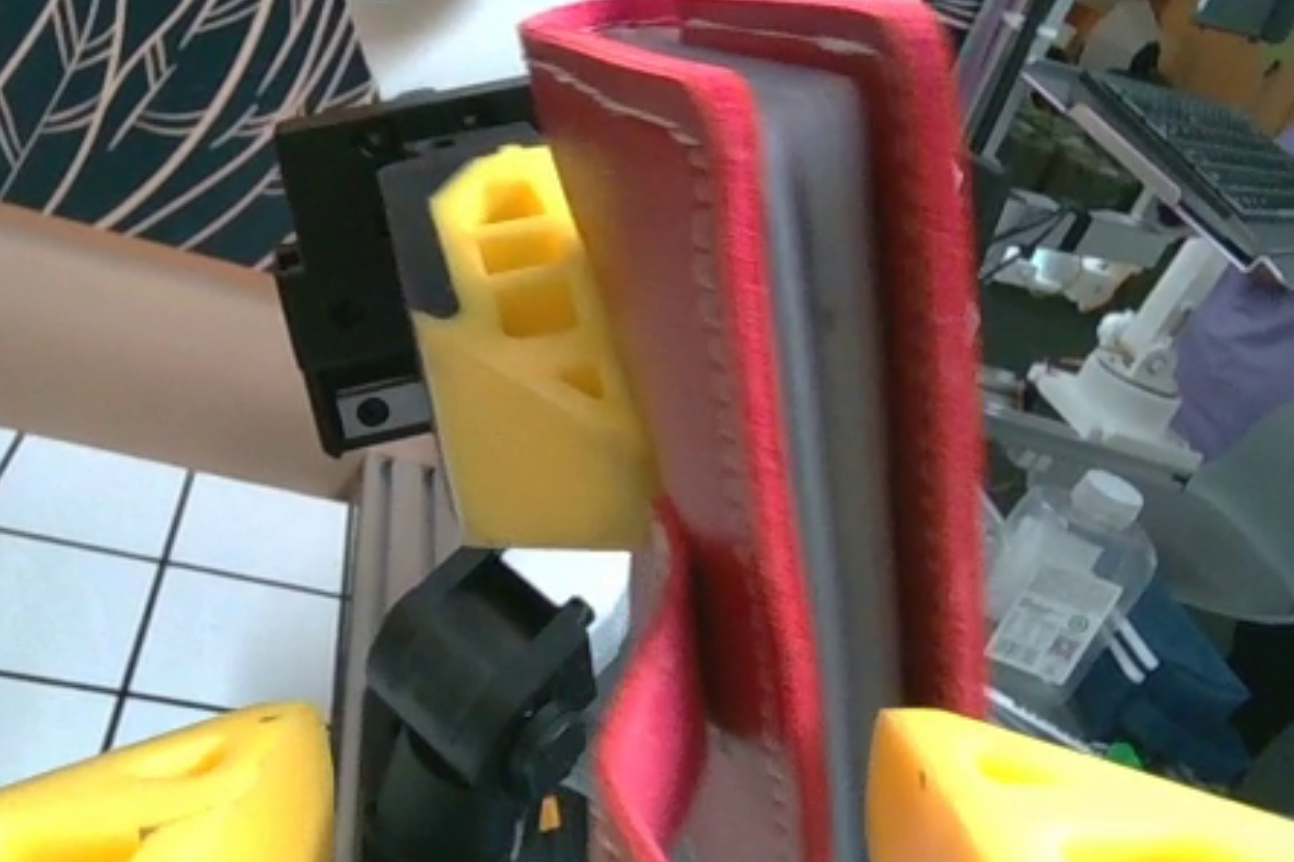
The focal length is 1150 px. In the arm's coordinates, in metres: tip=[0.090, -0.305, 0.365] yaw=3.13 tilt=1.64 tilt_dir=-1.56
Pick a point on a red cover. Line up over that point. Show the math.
Red cover: at (709, 756)
Where the gripper would land: (600, 761)
Gap right in the picture ≈ 0.013 m
Gap up in the picture ≈ 0.012 m
Picture right, in the arm's axes = (cos(yaw), sin(yaw)) = (cos(3.13), sin(3.13)) = (-1.000, 0.012)
Picture up, in the arm's axes = (-sin(yaw), cos(yaw)) = (-0.012, -1.000)
Move = gap right × picture right + gap up × picture up = 0.013 × (-1.000, 0.012) + 0.012 × (-0.012, -1.000) = (-0.013, -0.012) m
Goal = tip + move = (0.090, -0.305) + (-0.013, -0.012) = (0.077, -0.317) m
Distance to move = √((-0.013)² + (-0.012)²) = 0.018 m
Lined up to begin with (within 0.02 m)? 0.018 < 0.02, so yes
